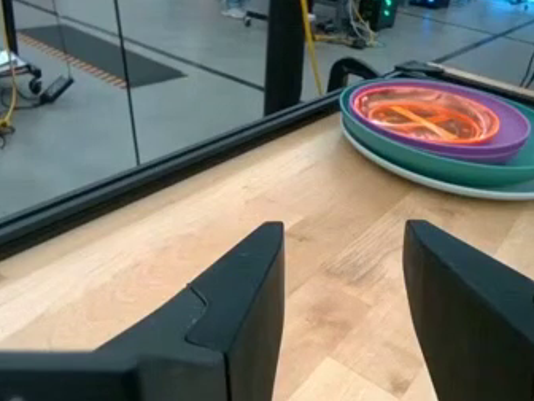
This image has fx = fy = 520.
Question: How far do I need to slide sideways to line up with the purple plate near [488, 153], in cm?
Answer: 17.6 centimetres right.

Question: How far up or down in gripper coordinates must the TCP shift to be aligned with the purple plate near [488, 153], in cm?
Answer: 10.6 centimetres down.

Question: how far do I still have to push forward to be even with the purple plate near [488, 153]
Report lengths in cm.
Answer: Around 37.0 centimetres.

